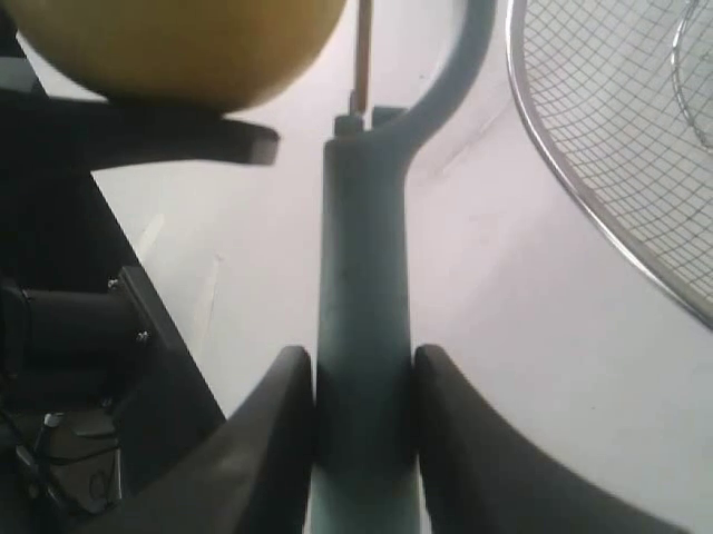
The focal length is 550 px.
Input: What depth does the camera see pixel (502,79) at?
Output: 29.2 centimeters
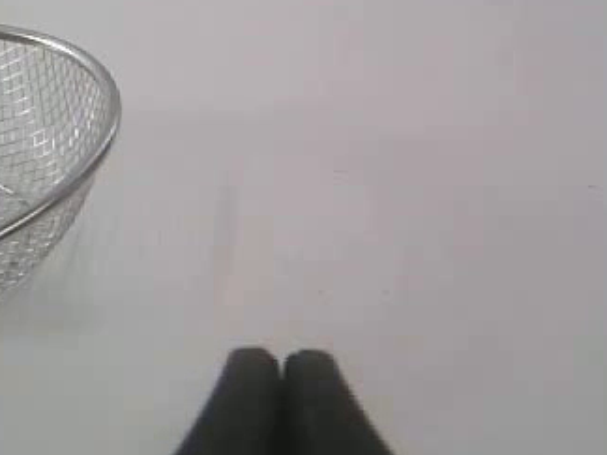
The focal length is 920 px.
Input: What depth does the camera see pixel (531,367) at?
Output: 33.7 centimeters
